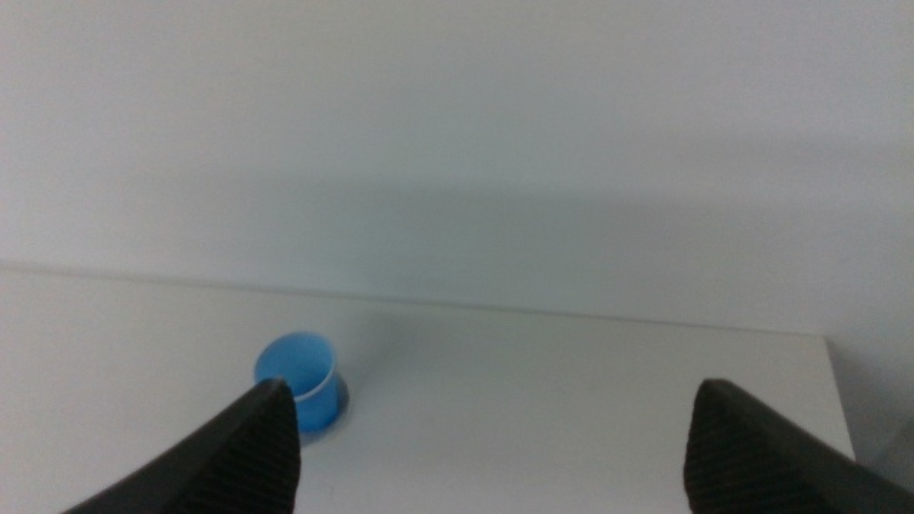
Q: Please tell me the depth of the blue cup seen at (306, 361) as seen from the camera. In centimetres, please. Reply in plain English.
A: Judging by eye, the blue cup seen at (306, 361) is 59.9 centimeters from the camera.
